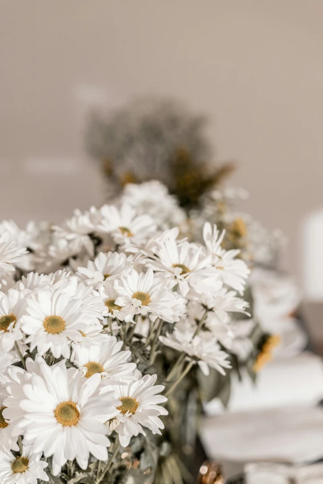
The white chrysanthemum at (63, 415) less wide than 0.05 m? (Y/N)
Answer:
N
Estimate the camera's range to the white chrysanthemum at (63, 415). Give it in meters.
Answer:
0.398 m
